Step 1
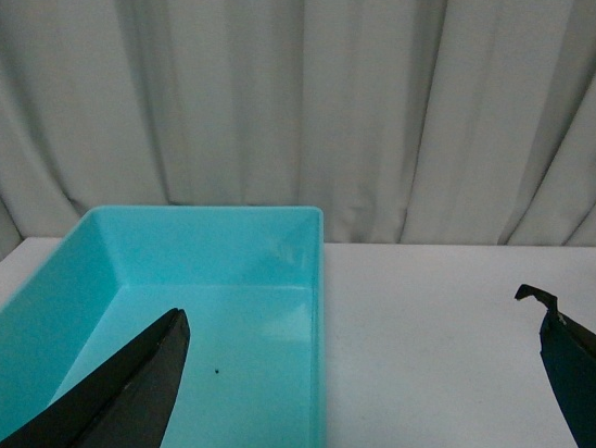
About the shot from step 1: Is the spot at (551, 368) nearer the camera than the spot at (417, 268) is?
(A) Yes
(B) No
(A) Yes
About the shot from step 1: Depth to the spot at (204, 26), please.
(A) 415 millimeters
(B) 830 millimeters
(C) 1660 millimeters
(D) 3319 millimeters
(A) 415 millimeters
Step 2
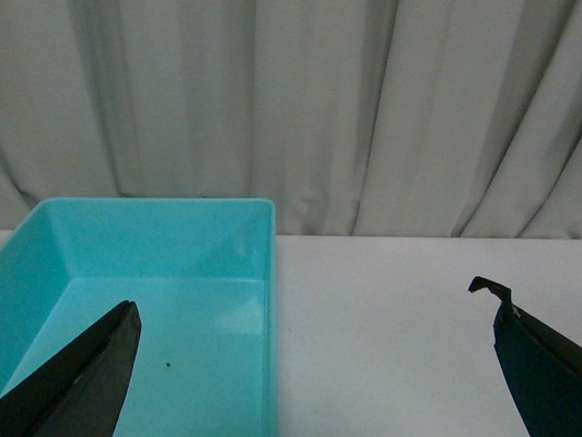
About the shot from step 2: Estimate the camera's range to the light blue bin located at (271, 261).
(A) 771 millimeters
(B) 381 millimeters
(B) 381 millimeters
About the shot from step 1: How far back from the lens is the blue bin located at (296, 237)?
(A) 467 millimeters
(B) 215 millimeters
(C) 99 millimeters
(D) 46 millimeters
(A) 467 millimeters
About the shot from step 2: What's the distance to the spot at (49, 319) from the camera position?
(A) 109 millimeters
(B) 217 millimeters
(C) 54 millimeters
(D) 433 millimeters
(D) 433 millimeters
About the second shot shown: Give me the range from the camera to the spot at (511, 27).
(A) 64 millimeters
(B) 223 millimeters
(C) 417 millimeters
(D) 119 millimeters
(C) 417 millimeters
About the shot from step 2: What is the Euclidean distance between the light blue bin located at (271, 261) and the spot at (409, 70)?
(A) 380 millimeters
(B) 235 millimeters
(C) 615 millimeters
(B) 235 millimeters
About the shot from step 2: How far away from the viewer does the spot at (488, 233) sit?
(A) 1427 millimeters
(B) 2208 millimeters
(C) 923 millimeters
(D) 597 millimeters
(D) 597 millimeters
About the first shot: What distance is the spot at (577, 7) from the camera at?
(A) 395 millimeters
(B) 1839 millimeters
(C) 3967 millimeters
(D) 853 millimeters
(A) 395 millimeters
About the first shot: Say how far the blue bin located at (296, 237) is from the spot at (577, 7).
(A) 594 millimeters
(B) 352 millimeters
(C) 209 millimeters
(B) 352 millimeters
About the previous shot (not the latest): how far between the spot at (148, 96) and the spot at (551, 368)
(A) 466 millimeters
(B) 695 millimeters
(A) 466 millimeters
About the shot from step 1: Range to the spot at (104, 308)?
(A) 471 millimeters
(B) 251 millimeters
(A) 471 millimeters
